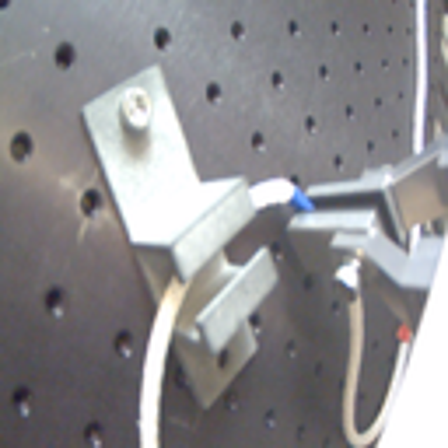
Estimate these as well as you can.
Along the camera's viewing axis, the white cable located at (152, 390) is 10 cm out.
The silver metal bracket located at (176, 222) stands 3 cm high.
